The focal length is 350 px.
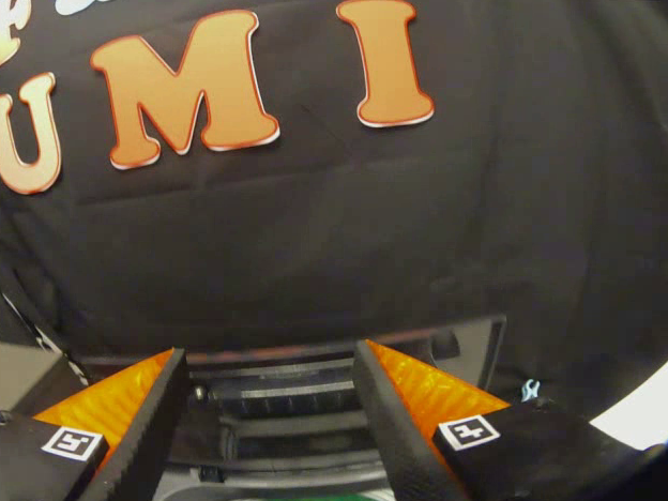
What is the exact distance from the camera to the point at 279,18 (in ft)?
1.78

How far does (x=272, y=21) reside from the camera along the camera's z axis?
0.54 m

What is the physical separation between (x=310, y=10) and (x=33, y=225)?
94.5cm

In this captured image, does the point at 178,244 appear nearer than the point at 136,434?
No

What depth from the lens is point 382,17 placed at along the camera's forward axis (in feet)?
1.83

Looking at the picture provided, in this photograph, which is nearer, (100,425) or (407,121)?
(100,425)

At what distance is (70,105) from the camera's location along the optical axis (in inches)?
22.31

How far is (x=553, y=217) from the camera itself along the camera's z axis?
2.443 feet

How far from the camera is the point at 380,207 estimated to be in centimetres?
70.3

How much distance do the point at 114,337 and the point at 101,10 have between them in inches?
41.64

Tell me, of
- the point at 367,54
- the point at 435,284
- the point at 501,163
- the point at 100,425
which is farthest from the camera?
the point at 435,284

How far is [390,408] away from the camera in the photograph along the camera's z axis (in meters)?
0.10

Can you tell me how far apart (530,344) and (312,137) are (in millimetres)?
896

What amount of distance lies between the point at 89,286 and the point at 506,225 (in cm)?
108.2

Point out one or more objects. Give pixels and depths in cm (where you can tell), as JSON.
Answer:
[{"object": "dark ribbed panel", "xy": [274, 397]}, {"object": "black booth wall", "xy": [322, 242], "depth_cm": 72.7}]

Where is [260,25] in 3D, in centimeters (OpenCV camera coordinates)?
(-12.3, -50.6, 54.4)

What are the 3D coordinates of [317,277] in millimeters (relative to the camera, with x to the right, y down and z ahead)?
(-35, 68, 761)

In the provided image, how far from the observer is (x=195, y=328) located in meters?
0.84
